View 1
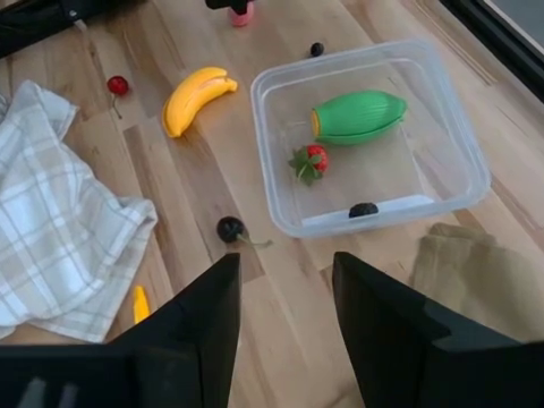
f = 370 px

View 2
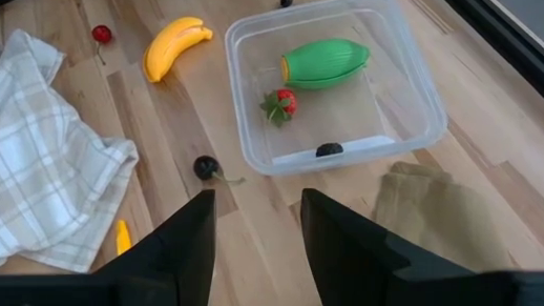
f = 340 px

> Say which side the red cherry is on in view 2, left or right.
left
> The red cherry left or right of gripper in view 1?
left
